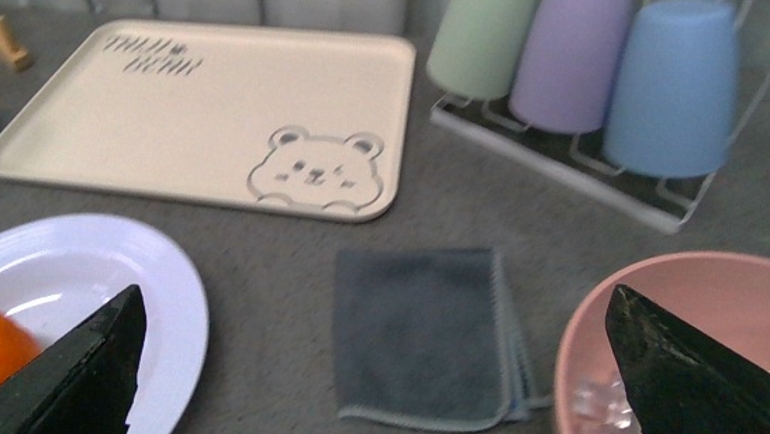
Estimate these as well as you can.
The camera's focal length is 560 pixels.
the pink bowl at (727,303) left or right of hand ... right
gripper line to the pink bowl at (727,303), vertical (wrist cam) (inches; use signs: + is down) ... 5.7
camera depth of the pink bowl at (727,303) (inches) ... 12.1
